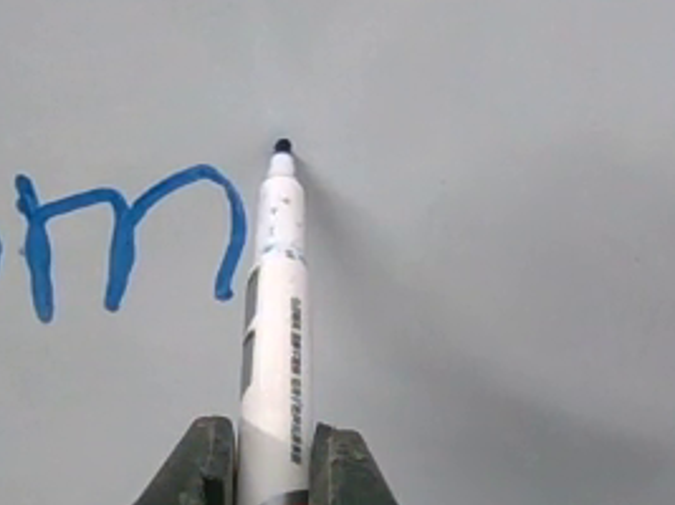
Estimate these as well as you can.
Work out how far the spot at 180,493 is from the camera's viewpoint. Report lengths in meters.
about 0.118 meters
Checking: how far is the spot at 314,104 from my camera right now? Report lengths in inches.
about 7.6 inches
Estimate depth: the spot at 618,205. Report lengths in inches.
about 8.2 inches
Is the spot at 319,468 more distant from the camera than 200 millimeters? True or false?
false
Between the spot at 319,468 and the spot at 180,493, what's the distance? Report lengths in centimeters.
about 2.3 centimeters
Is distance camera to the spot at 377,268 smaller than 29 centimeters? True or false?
true
